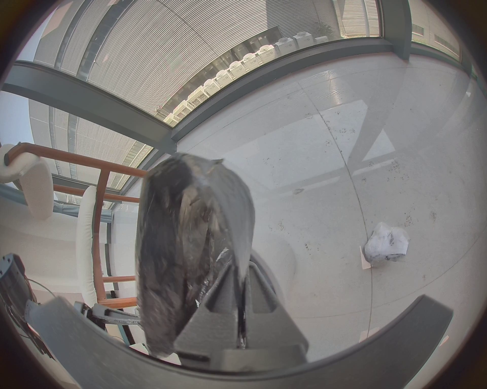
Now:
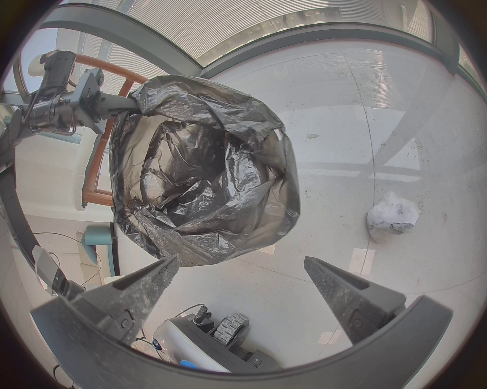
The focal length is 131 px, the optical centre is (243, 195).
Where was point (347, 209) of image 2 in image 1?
[346, 250]
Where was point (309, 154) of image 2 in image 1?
[299, 210]
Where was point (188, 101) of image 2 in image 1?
moved
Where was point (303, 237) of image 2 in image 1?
[314, 284]
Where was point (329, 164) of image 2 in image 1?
[320, 215]
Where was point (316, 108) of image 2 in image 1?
[293, 160]
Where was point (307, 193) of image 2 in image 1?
[307, 246]
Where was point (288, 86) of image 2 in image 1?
[261, 141]
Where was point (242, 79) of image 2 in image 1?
[214, 138]
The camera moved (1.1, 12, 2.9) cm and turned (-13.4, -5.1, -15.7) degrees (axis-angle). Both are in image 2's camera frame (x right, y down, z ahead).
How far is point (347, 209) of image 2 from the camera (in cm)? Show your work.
Match in image 1: (346, 250)
Lens distortion: too large to triangulate
Depth: about 26.5 cm
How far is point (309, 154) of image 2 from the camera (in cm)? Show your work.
Match in image 1: (299, 210)
Lens distortion: too large to triangulate
Depth: about 32.9 cm
